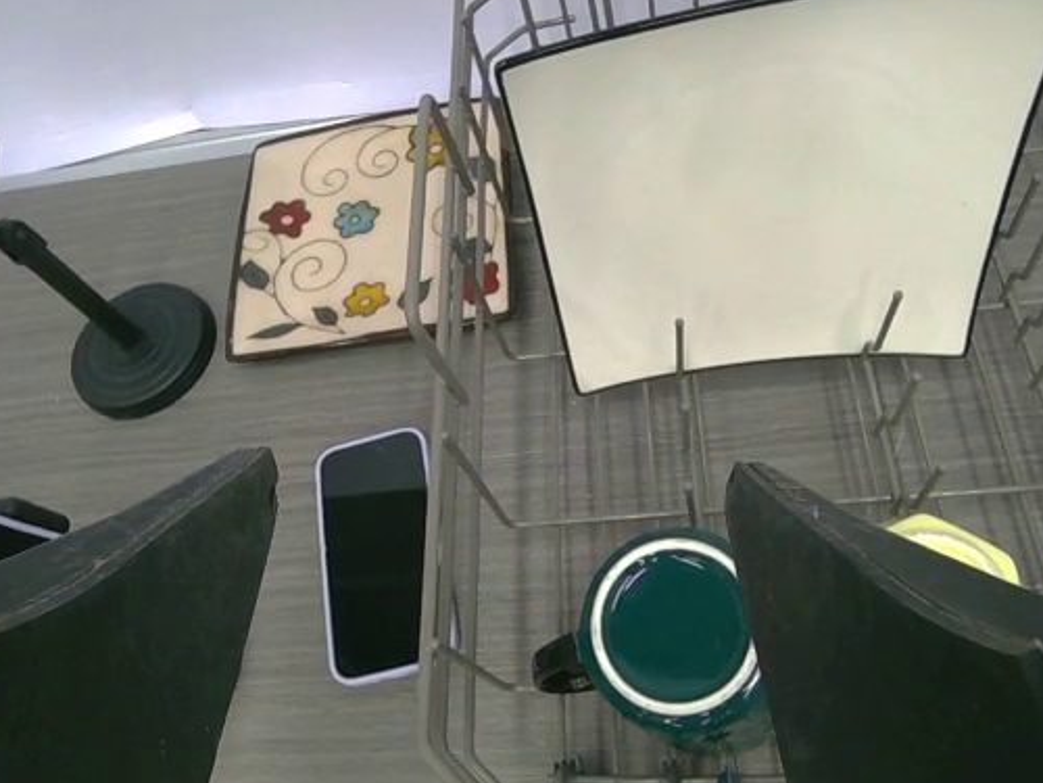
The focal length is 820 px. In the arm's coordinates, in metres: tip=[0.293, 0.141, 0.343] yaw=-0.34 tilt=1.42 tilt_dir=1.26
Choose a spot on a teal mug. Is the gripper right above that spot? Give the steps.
Teal mug: pixel (660, 642)
Going straight down, the gripper lands at: (624, 686)
Error right in the image ~ 0.015 m
Error up in the image ~ 0.017 m
Image right, in the arm's axes = (cos(yaw), sin(yaw)) = (cos(-0.34), sin(-0.34)) = (0.943, -0.333)
Image up, in the arm's axes = (-sin(yaw), cos(yaw)) = (0.333, 0.943)
Move = error right * image right + error up * image up = 0.015 * (0.943, -0.333) + 0.017 * (0.333, 0.943) = (0.020, 0.011) m
Goal = tip + move = (0.293, 0.141) + (0.020, 0.011) = (0.313, 0.152) m
Distance to move = sqrt(0.020**2 + 0.011**2) = 0.023 m
Lined up (within 0.02 m)? 0.023 >= 0.02, so no
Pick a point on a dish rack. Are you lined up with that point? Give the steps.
Dish rack: pixel (1012, 439)
Going straight down, the gripper lands at: (624, 686)
Error right in the image ~ 0.212 m
Error up in the image ~ 0.143 m
Image right, in the arm's axes = (cos(yaw), sin(yaw)) = (cos(-0.34), sin(-0.34)) = (0.943, -0.333)
Image up, in the arm's axes = (-sin(yaw), cos(yaw)) = (0.333, 0.943)
Move = error right * image right + error up * image up = 0.212 * (0.943, -0.333) + 0.143 * (0.333, 0.943) = (0.248, 0.064) m
Goal = tip + move = (0.293, 0.141) + (0.248, 0.064) = (0.541, 0.205) m
Distance to move = sqrt(0.248**2 + 0.064**2) = 0.256 m
Lined up (within 0.02 m)? 0.256 >= 0.02, so no
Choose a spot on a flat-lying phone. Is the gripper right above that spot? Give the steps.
Flat-lying phone: pixel (372, 477)
Going straight down, the gripper lands at: (624, 686)
Error right in the image ~ -0.162 m
Error up in the image ~ 0.153 m
Image right, in the arm's axes = (cos(yaw), sin(yaw)) = (cos(-0.34), sin(-0.34)) = (0.943, -0.333)
Image up, in the arm's axes = (-sin(yaw), cos(yaw)) = (0.333, 0.943)
Move = error right * image right + error up * image up = -0.162 * (0.943, -0.333) + 0.153 * (0.333, 0.943) = (-0.102, 0.198) m
Goal = tip + move = (0.293, 0.141) + (-0.102, 0.198) = (0.191, 0.339) m
Distance to move = sqrt((-0.102)**2 + 0.198**2) = 0.223 m
Lined up (within 0.02 m)? 0.223 >= 0.02, so no
